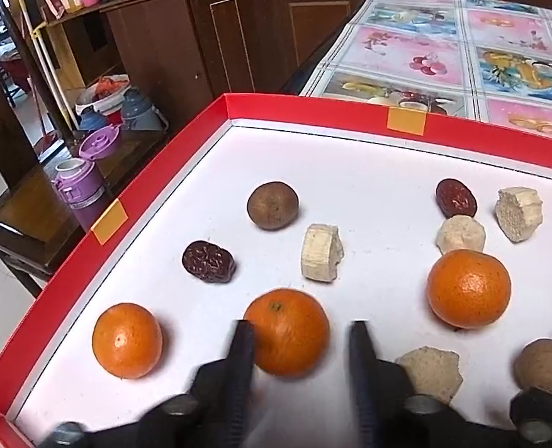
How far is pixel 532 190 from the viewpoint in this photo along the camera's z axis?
0.166 meters

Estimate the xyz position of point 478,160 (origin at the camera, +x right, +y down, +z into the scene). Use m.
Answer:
(0.129, -0.042, 0.224)

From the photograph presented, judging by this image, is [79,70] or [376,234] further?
[79,70]

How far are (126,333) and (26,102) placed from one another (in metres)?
3.624

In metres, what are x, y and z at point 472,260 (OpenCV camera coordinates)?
(0.075, 0.014, 0.135)

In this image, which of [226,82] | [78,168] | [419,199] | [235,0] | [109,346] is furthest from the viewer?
[226,82]

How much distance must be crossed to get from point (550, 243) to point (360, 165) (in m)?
0.123

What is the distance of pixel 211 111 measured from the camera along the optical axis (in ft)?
0.881

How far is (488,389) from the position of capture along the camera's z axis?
0.415ft

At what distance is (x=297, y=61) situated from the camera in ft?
4.733

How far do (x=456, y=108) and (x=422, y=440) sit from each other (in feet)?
0.982

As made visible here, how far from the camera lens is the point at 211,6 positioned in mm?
1265

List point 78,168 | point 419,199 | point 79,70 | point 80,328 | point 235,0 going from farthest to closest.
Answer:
point 79,70 → point 235,0 → point 78,168 → point 419,199 → point 80,328

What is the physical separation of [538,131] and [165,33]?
4.680ft

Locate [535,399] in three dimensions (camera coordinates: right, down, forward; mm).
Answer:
(75, 51, 86)

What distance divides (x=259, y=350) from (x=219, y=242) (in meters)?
0.086

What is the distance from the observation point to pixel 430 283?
0.143 m

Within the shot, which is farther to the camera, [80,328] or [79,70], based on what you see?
[79,70]

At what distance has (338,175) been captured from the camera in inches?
9.14

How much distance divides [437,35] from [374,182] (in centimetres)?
33.0

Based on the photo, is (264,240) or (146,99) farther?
(146,99)

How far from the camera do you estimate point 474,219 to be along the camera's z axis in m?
0.172

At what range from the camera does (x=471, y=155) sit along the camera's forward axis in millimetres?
225
